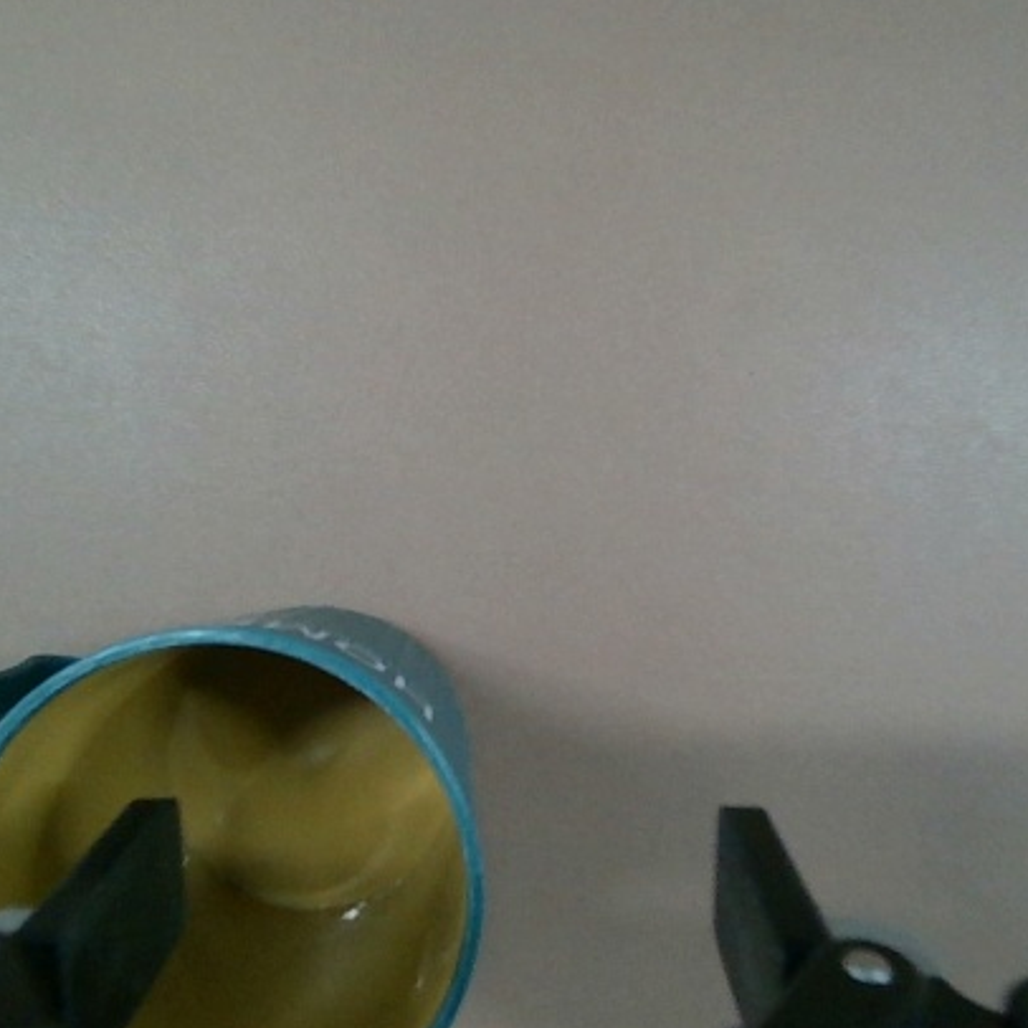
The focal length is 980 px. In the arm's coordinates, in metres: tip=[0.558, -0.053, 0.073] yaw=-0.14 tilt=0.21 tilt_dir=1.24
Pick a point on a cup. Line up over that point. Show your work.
Cup: pixel (251, 844)
Going straight down, the gripper lands at: (464, 748)
Error right in the image ≈ -0.051 m
Error up in the image ≈ -0.021 m
Image right, in the arm's axes = (cos(yaw), sin(yaw)) = (cos(-0.14), sin(-0.14)) = (0.990, -0.140)
Image up, in the arm's axes = (-sin(yaw), cos(yaw)) = (0.140, 0.990)
Move = error right × image right + error up × image up = -0.051 × (0.990, -0.140) + (-0.021) × (0.140, 0.990) = (-0.053, -0.014) m
Target = tip + move = (0.558, -0.053) + (-0.053, -0.014) = (0.505, -0.067) m
Length of the move = √((-0.053)² + (-0.014)²) = 0.055 m
Lined up before the move (within 0.02 m)? 0.055 ≥ 0.02, so no
